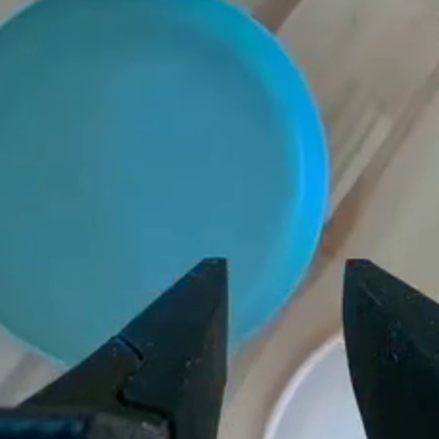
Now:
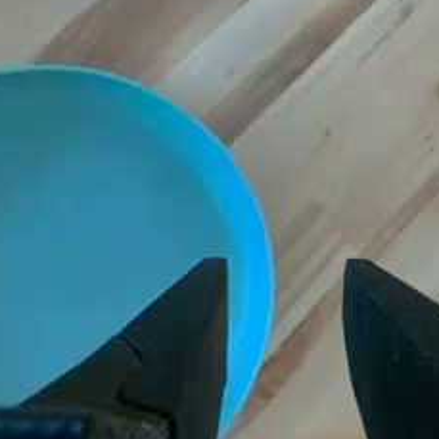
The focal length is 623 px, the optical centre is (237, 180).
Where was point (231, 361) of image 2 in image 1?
[299, 221]
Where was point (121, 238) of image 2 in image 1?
[193, 124]
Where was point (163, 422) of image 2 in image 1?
on the gripper
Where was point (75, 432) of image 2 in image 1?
on the gripper
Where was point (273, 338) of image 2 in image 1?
[331, 202]
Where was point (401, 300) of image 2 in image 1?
on the gripper
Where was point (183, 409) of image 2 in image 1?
on the gripper
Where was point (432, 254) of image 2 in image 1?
out of view
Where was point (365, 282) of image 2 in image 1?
on the gripper
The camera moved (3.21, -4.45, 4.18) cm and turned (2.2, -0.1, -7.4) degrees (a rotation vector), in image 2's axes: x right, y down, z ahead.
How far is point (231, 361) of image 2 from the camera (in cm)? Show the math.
Same point in image 1: (299, 221)
Lens distortion: small
With the camera's turn undone = (299, 221) rotated by (-2.2, 0.1, 7.4) degrees = (293, 253)
Parallax in y = 253 - 361 = -108 px
Pixels from centre = 253 - 180 = 73 px
Depth = (focal length · move down - pixels from centre · move ahead) / parallax = (623 · (-4.45) - 73 · 4.18) / (-108) = (-2772.35 - 305.14) / (-108) = -3077.49 / (-108) = 28.5 cm
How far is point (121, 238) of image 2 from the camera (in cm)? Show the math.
Same point in image 1: (193, 124)
Lens distortion: small
With the camera's turn undone = (193, 124) rotated by (-2.2, 0.1, 7.4) degrees = (200, 143)
Parallax in y = 143 - 238 = -95 px
Pixels from centre = 143 - 180 = -37 px
Depth = (focal length · move down - pixels from centre · move ahead) / parallax = (623 · (-4.45) - (-37) · 4.18) / (-95) = (-2772.35 - (-154.66)) / (-95) = -2617.69 / (-95) = 27.6 cm
